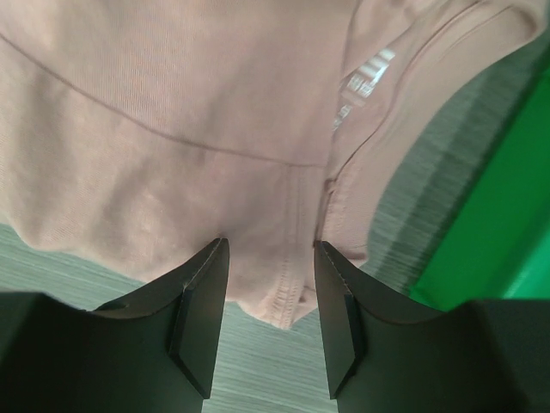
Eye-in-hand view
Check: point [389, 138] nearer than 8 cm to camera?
nope
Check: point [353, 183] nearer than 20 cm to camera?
yep
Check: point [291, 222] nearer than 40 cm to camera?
yep
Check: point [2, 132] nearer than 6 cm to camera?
nope
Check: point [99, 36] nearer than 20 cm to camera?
yep
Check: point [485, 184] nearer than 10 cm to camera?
nope
